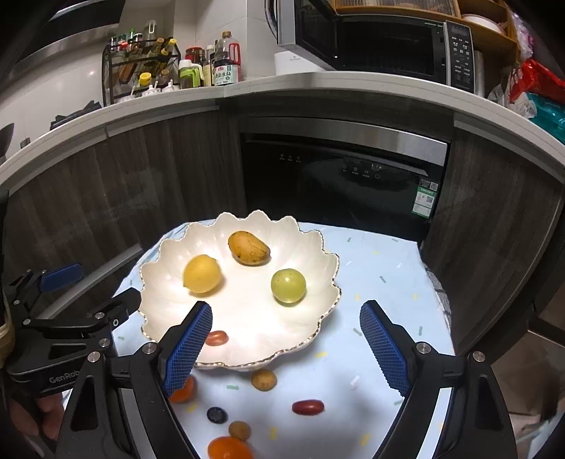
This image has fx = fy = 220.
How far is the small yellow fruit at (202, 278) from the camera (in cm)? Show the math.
Real size ≈ 5.4 cm
Opposite edges: (192, 258), (209, 291)
Apparent size = √((209 − 192)² + (291 − 258)²) = 37 px
Depth = focal length × real size / apparent size = 220 × 5.4 / 37 = 32.1 cm
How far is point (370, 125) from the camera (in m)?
0.388
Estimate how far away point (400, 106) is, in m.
0.327
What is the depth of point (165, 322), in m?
0.243
